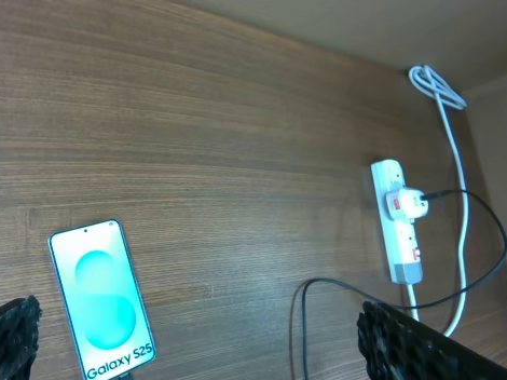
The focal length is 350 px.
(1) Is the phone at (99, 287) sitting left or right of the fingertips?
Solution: left
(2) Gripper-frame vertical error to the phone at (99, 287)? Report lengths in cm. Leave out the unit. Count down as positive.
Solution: 15.5
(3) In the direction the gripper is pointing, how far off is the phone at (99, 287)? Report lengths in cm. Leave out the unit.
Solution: 19.0
